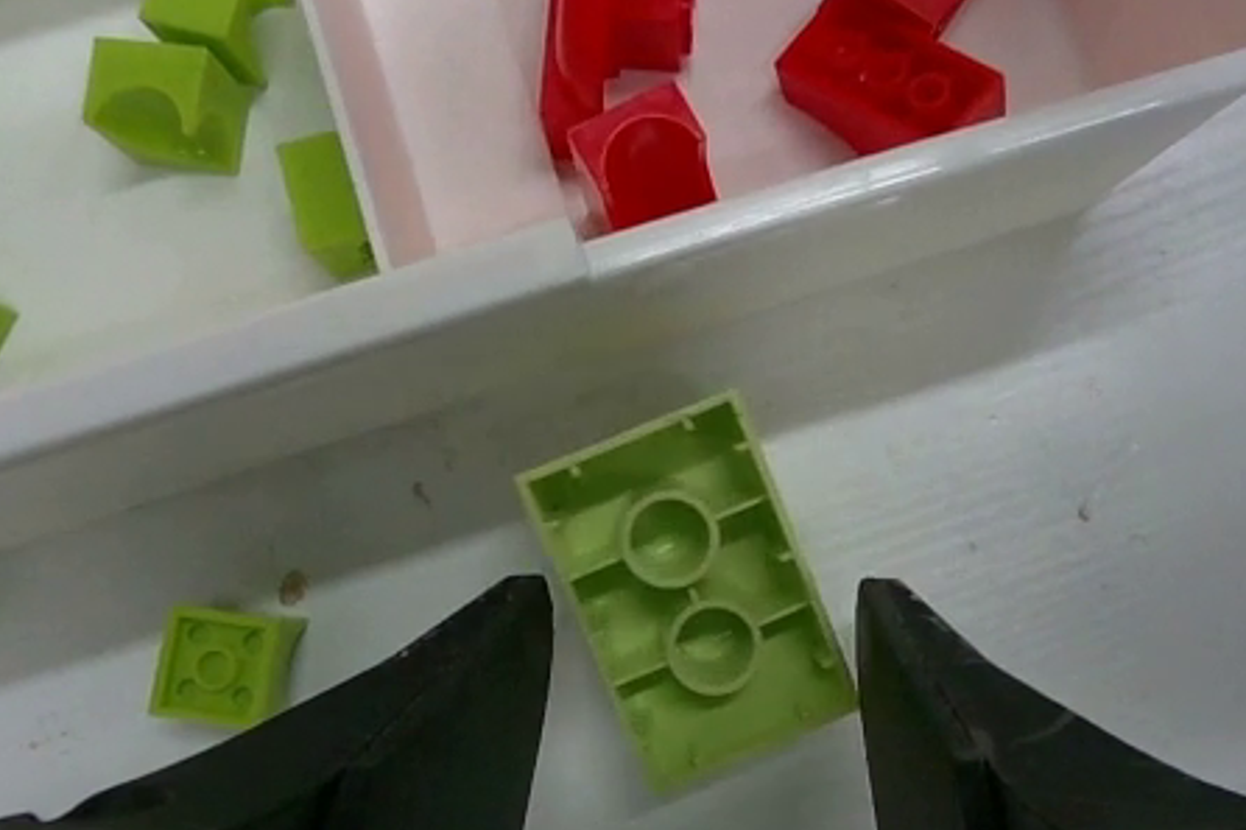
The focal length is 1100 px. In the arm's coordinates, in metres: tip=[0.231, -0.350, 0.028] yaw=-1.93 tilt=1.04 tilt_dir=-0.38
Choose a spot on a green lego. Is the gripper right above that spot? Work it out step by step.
Green lego: at (663, 529)
Going straight down, the gripper lands at: (718, 601)
Gap right in the image ≈ -0.008 m
Gap up in the image ≈ 0.009 m
Image right, in the arm's axes = (cos(yaw), sin(yaw)) = (cos(-1.93), sin(-1.93)) = (-0.352, -0.936)
Image up, in the arm's axes = (-sin(yaw), cos(yaw)) = (0.936, -0.352)
Move = gap right × image right + gap up × image up = -0.008 × (-0.352, -0.936) + 0.009 × (0.936, -0.352) = (0.011, 0.004) m
Goal = tip + move = (0.231, -0.350) + (0.011, 0.004) = (0.242, -0.346) m
Distance to move = √(0.011² + 0.004²) = 0.012 m
Lined up (within 0.02 m)? 0.012 < 0.02, so yes
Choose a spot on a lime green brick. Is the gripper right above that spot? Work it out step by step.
Lime green brick: at (224, 663)
Going straight down, the gripper lands at: (718, 601)
Gap right in the image ≈ -0.072 m
Gap up in the image ≈ -0.009 m
Image right, in the arm's axes = (cos(yaw), sin(yaw)) = (cos(-1.93), sin(-1.93)) = (-0.352, -0.936)
Image up, in the arm's axes = (-sin(yaw), cos(yaw)) = (0.936, -0.352)
Move = gap right × image right + gap up × image up = -0.072 × (-0.352, -0.936) + (-0.009) × (0.936, -0.352) = (0.017, 0.071) m
Goal = tip + move = (0.231, -0.350) + (0.017, 0.071) = (0.248, -0.279) m
Distance to move = √(0.017² + 0.071²) = 0.073 m
Lined up (within 0.02 m)? 0.073 ≥ 0.02, so no
